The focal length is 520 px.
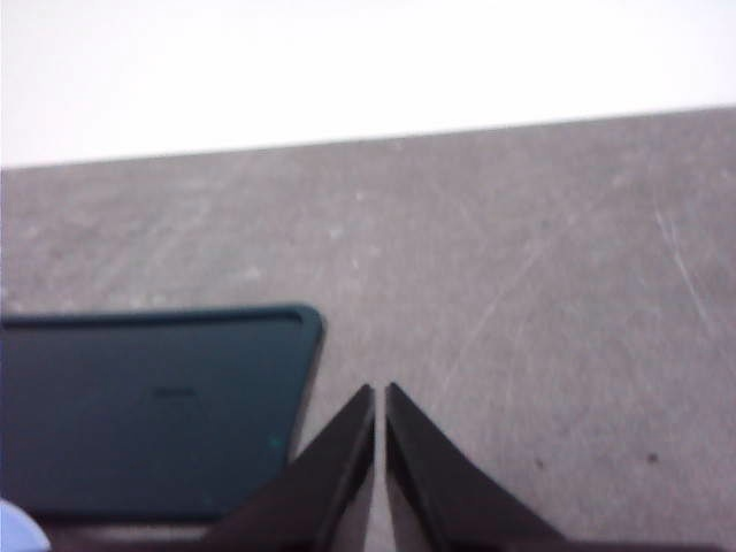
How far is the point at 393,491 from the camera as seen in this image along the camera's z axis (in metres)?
0.099

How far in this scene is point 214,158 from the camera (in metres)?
0.698

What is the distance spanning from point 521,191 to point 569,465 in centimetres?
32.1

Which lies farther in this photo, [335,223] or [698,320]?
[335,223]

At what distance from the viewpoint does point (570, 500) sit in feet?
0.760

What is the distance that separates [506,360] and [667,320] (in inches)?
4.27

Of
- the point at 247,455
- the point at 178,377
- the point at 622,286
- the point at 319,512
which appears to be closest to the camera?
the point at 319,512

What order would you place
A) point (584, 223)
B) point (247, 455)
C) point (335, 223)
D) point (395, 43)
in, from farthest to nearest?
point (395, 43), point (335, 223), point (584, 223), point (247, 455)

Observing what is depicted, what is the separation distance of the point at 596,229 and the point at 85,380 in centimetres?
39.3

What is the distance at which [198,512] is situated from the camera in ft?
0.781

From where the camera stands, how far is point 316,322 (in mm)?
348

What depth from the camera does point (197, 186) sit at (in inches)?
24.16

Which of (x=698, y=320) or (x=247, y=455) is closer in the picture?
(x=247, y=455)

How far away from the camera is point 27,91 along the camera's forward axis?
0.696 metres

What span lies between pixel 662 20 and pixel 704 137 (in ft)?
0.501

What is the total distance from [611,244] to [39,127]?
2.439ft

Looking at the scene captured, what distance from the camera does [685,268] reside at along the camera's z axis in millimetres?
375

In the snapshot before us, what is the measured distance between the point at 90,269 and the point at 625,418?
1.417ft

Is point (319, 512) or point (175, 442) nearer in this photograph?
point (319, 512)

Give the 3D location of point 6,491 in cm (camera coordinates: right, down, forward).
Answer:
(-18.3, 10.7, 25.5)

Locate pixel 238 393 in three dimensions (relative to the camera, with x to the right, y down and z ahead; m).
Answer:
(-0.080, 0.069, 0.301)

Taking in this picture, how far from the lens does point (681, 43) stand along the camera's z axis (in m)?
0.629

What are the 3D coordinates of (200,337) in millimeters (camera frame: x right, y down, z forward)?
(-118, 42, 348)
